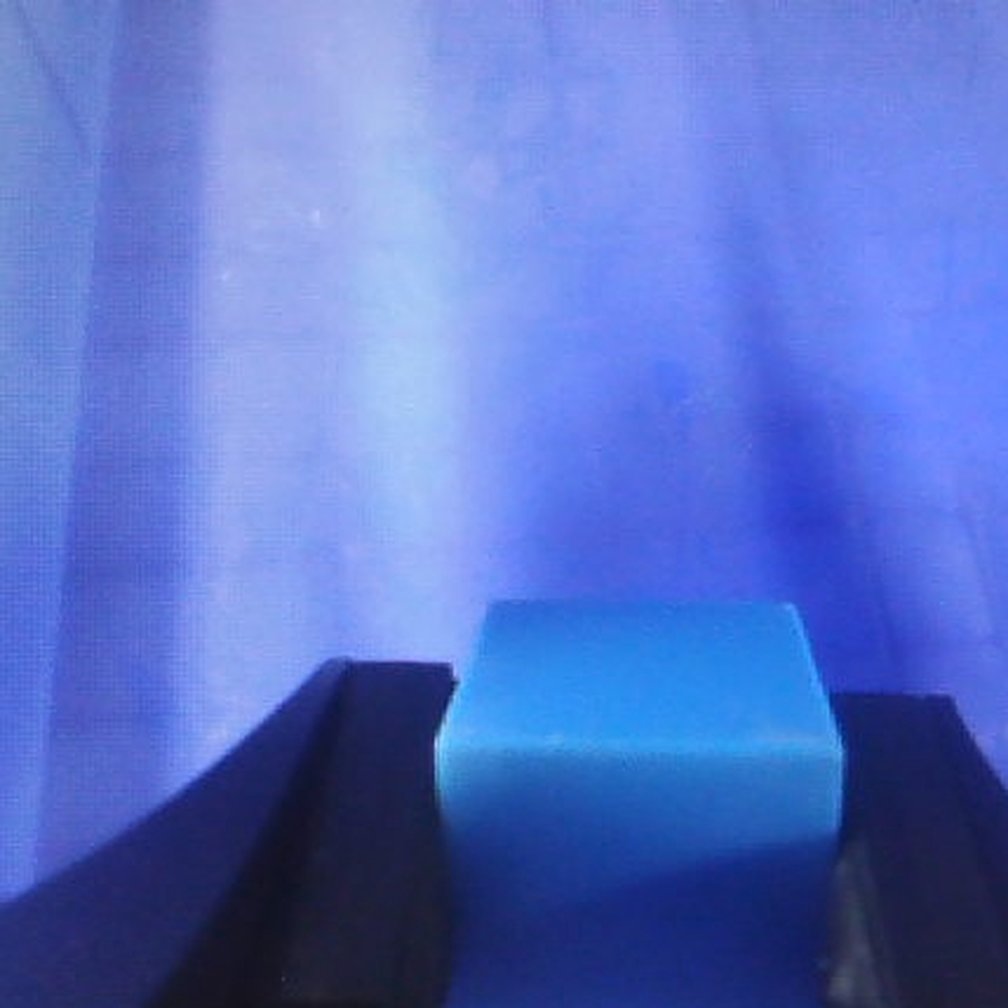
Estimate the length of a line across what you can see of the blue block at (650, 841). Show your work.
Actual span ≈ 3.1 cm
Edge pixels: (449, 840), (832, 843)
Span in the image = √((832 − 449)² + (843 − 840)²) = 383 px
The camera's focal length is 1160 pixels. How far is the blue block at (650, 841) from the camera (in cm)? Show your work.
Depth = focal length × actual span / span in the image = 1160 × 3.1 / 383 = 9.4 cm
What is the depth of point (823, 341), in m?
0.31
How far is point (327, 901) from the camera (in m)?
0.08
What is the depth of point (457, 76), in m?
0.34
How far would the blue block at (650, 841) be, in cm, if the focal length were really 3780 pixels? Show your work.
Depth = focal length × actual span / span in the image = 3780 × 3.1 / 383 = 30.6 cm
